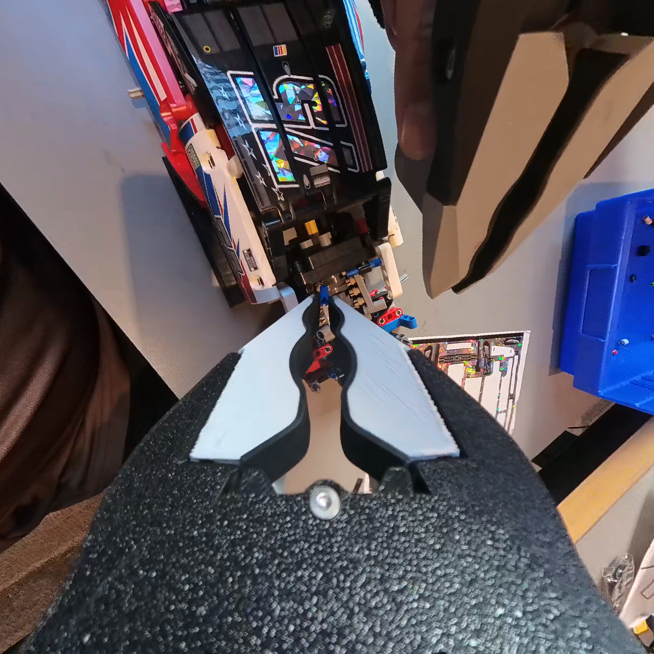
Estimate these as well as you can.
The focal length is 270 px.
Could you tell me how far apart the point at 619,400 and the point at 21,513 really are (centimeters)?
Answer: Close to 58.0 cm.
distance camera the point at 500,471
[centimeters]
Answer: It's roughly 6.1 cm from the lens.
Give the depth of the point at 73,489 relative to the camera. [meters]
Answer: Around 0.258 m.
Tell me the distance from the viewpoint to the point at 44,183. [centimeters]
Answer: Close to 15.3 cm.
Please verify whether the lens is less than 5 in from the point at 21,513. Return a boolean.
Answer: false
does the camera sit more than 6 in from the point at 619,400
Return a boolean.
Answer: true
